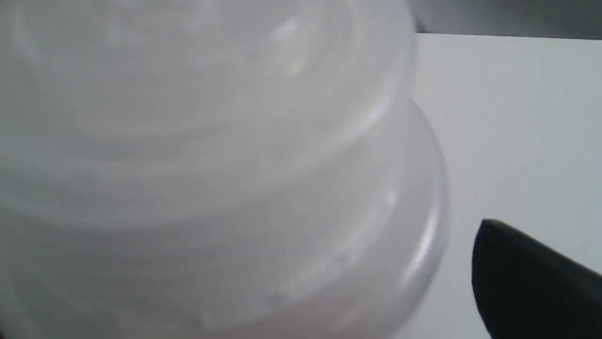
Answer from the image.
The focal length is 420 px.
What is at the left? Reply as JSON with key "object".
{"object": "rounded whitish object, possibly plastic"}
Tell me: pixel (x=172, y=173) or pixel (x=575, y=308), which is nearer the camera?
Pixel (x=575, y=308).
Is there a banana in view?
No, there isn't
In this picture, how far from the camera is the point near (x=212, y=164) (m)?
About 0.251m.
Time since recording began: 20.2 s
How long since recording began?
20.2 s
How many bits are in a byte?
Eight
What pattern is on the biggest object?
Rounded ridges, like stacked rings
